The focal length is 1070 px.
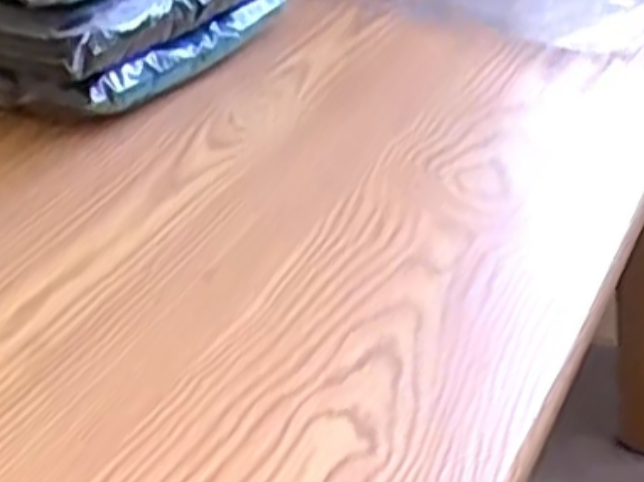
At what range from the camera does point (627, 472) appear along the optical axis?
1.513m

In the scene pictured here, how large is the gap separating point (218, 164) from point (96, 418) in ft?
0.795

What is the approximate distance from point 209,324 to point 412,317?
0.107m

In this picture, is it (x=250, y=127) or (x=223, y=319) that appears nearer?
(x=223, y=319)

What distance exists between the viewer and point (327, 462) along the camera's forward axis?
484mm

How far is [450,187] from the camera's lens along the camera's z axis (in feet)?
2.192

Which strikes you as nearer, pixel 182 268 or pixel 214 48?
pixel 182 268

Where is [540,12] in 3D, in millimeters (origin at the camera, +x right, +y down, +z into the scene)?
(190, -198, 917)

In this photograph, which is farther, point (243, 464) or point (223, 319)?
point (223, 319)

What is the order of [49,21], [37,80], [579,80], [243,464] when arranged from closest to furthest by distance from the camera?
[243,464] → [49,21] → [37,80] → [579,80]

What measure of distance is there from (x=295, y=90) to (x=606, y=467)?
902 mm

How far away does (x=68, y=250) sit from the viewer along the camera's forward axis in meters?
0.633

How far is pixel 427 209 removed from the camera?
2.139 ft

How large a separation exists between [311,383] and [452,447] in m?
0.081

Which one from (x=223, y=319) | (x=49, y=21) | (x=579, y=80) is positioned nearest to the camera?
(x=223, y=319)

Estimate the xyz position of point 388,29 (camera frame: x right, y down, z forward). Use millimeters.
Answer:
(59, -188, 940)

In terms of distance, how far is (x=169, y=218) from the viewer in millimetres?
655

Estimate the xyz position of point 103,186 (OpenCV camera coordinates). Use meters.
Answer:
(-0.142, -0.036, 0.692)

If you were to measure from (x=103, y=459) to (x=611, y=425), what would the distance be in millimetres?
1137

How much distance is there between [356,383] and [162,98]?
1.180 feet

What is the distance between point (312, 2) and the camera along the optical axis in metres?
0.941

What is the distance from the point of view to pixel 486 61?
847mm

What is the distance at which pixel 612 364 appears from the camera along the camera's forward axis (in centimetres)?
152.7
